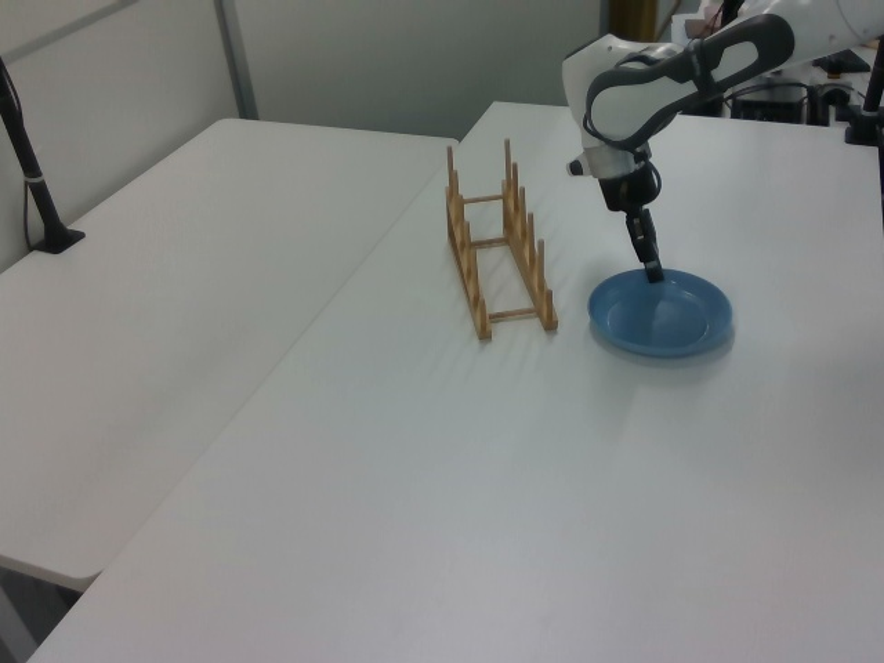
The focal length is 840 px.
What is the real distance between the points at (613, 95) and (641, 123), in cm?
4.8
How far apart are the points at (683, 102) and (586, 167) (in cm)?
24.1
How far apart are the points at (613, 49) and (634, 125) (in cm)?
15.0
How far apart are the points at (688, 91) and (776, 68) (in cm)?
9.7
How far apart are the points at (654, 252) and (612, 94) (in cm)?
27.3
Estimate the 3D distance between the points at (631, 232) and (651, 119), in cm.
24.1
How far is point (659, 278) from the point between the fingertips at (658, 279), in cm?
1.9
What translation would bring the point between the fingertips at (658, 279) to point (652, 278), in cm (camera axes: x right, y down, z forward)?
-1.3, -0.1, -1.7
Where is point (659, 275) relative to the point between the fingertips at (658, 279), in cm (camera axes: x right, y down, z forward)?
-0.3, -0.5, -2.1
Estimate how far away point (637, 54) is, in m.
1.101
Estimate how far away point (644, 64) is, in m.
1.051
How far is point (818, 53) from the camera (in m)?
0.933
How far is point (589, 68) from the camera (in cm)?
112.8
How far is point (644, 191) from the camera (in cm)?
119.3
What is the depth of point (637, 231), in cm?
120.1
